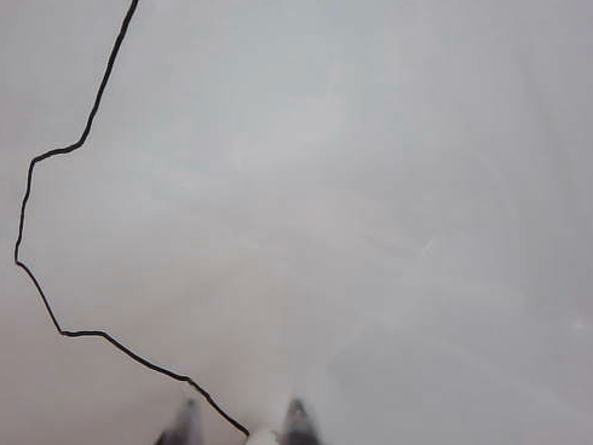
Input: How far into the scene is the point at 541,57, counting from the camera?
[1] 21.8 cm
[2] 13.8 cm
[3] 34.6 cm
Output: 2
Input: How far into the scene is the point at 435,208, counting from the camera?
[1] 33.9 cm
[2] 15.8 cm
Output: 2
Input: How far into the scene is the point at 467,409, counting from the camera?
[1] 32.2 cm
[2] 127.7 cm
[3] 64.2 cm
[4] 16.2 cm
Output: 4
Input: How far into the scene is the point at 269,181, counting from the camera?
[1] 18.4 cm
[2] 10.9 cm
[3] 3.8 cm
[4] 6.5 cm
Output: 1
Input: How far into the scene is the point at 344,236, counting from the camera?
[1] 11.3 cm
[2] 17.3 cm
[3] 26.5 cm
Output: 2
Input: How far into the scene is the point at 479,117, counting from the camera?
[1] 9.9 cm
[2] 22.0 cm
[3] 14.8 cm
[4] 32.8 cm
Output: 3
